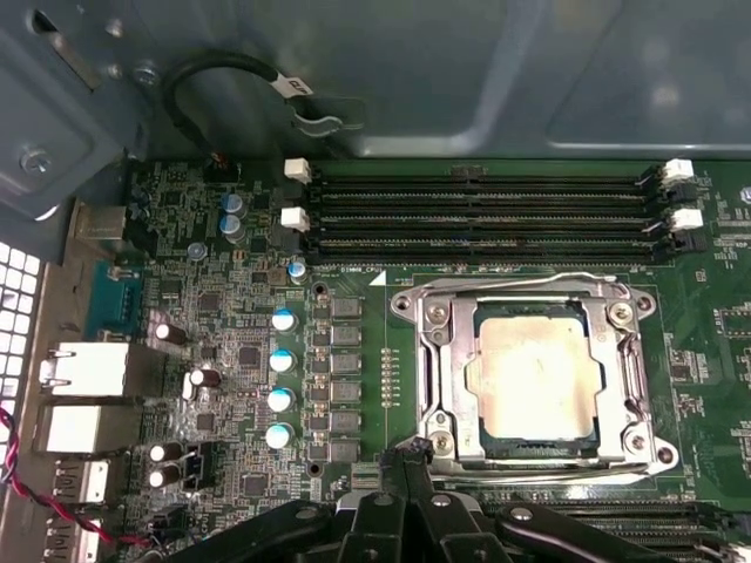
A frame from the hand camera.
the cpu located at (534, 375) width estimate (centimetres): 4.9
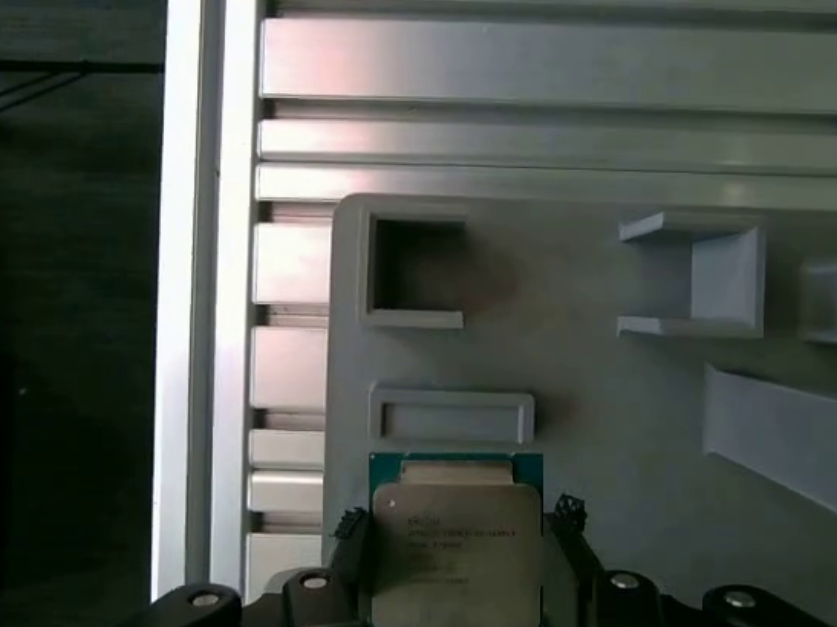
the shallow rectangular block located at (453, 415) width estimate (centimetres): 1.8
